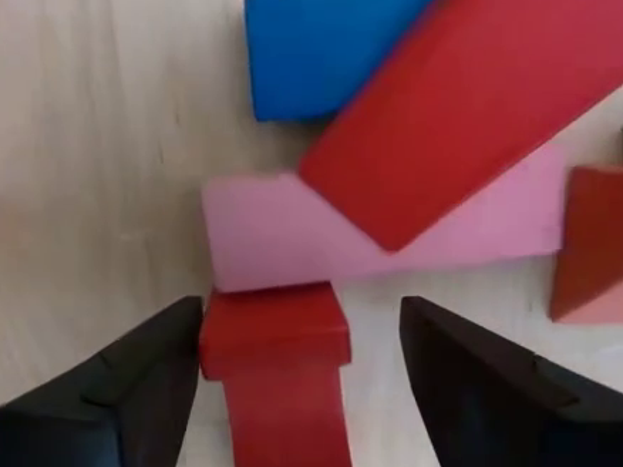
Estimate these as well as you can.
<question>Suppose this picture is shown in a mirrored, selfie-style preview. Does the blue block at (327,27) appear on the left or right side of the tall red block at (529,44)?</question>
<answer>right</answer>
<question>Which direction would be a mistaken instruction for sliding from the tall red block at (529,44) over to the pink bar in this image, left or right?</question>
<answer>right</answer>
